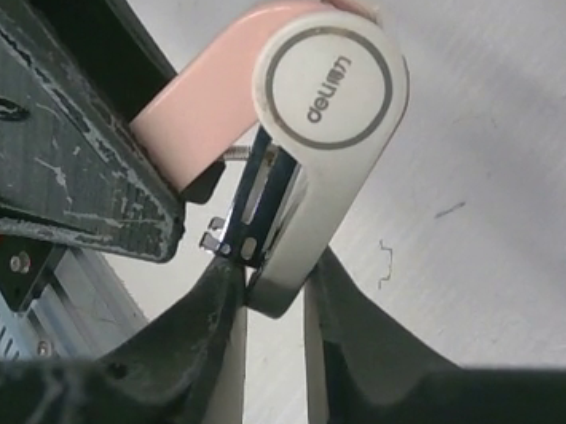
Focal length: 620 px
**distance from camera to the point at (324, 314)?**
About 0.099 m.

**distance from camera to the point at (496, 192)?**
About 0.226 m.

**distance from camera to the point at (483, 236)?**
About 0.229 m.

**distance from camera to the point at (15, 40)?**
About 0.098 m.

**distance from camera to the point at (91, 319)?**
About 0.363 m.

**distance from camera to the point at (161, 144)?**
About 0.112 m.

